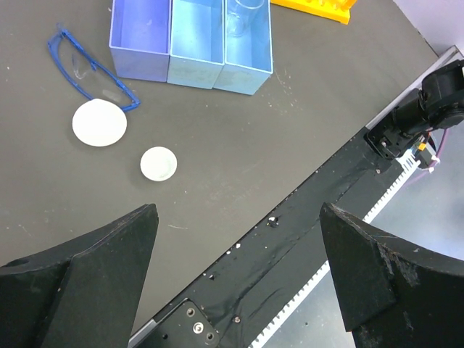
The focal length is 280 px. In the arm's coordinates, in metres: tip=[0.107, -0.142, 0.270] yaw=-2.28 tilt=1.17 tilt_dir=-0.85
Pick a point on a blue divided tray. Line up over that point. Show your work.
Blue divided tray: at (197, 29)
Spot straight below the gripper: (182, 238)
Error right in the image ≈ 0.005 m
Error up in the image ≈ 0.341 m
Image right, in the arm's axes = (cos(yaw), sin(yaw)) = (cos(-2.28), sin(-2.28)) = (-0.651, -0.759)
Image up, in the arm's axes = (-sin(yaw), cos(yaw)) = (0.759, -0.651)
Move = error right × image right + error up × image up = 0.005 × (-0.651, -0.759) + 0.341 × (0.759, -0.651) = (0.256, -0.226) m
New position = tip + move = (0.107, -0.142) + (0.256, -0.226) = (0.363, -0.368) m
Length of the move = √(0.256² + (-0.226)²) = 0.341 m
Already lined up (within 0.02 m)? 0.341 ≥ 0.02, so no
